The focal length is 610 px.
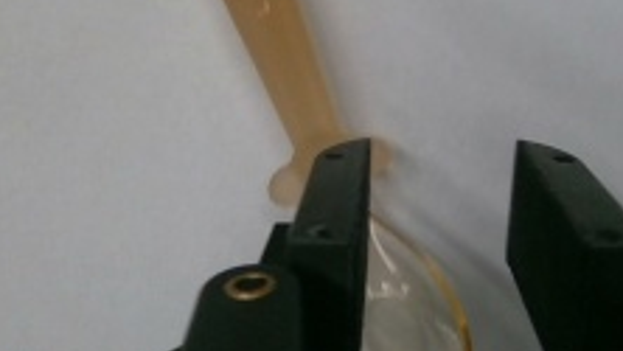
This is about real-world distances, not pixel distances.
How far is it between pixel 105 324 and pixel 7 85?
73 mm

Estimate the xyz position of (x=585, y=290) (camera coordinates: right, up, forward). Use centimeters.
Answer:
(3.2, -1.4, 6.9)

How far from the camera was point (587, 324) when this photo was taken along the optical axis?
69 millimetres

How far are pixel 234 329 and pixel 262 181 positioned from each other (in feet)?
0.267

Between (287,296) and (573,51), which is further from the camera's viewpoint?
(573,51)

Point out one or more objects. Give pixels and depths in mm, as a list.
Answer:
- spoon [293,88]: 150 mm

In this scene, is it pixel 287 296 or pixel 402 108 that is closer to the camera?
pixel 287 296

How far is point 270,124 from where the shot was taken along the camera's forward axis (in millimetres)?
148

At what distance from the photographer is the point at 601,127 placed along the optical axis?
0.421ft

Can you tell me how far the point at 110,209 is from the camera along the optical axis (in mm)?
151

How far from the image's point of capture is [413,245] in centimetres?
13.1

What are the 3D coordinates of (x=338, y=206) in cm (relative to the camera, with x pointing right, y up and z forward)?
(0.4, -0.4, 8.2)

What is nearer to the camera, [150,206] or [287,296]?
[287,296]

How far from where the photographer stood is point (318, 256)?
0.073 m

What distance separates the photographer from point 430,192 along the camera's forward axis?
0.133 metres

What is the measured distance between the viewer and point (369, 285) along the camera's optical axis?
0.130 metres

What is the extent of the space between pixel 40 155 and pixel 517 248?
12.0cm

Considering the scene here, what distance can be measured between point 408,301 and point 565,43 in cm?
7.0
